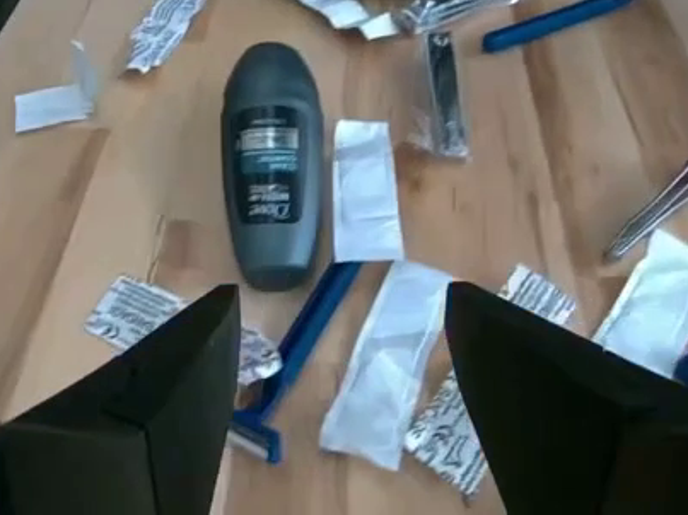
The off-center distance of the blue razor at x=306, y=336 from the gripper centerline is 0.3 inches to the left.
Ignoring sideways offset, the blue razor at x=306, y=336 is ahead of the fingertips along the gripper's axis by 3.4 inches.
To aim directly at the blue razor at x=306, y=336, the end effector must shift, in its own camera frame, down.
